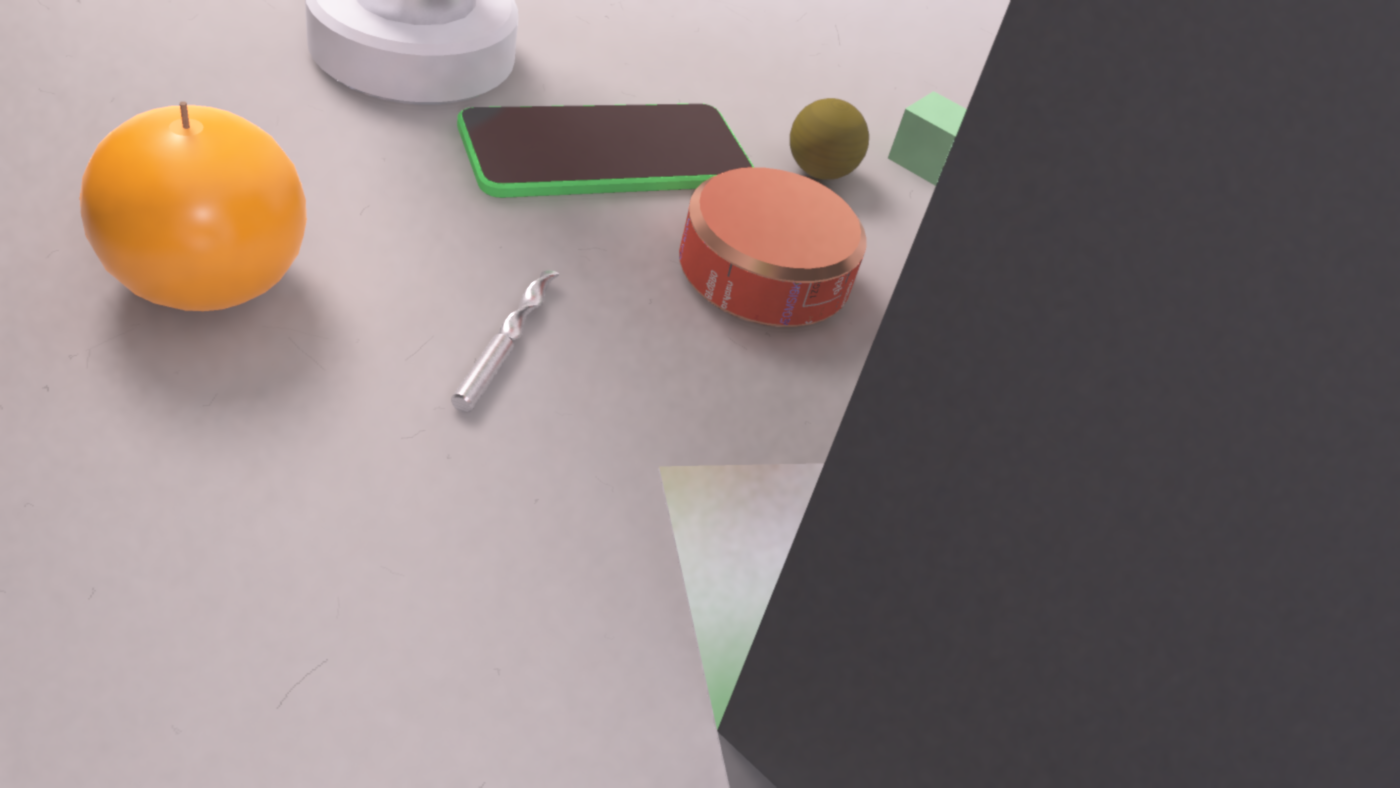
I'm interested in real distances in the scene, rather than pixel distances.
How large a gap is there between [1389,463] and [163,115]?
16.35 inches

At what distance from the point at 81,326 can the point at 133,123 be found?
0.271 ft

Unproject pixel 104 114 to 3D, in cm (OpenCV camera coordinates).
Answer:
(-28.3, -13.3, 54.7)

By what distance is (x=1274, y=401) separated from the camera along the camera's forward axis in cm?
20.0

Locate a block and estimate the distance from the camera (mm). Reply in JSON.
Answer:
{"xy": [926, 136], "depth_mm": 635}

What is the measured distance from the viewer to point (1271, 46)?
17.6 cm

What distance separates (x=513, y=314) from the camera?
19.27 inches

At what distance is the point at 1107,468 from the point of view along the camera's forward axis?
0.229m

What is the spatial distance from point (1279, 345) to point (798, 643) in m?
0.167

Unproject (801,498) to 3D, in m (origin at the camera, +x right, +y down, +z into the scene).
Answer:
(0.040, 0.041, 0.456)

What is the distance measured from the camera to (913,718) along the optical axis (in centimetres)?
30.5

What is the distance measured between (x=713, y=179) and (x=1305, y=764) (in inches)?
14.93

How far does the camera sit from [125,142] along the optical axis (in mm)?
422

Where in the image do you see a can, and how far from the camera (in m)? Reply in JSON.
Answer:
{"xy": [771, 247], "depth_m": 0.515}

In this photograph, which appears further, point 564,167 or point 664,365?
point 564,167

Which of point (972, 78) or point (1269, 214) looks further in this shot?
point (972, 78)

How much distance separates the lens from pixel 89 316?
0.454 meters

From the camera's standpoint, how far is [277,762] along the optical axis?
343 mm

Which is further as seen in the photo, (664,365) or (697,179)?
(697,179)
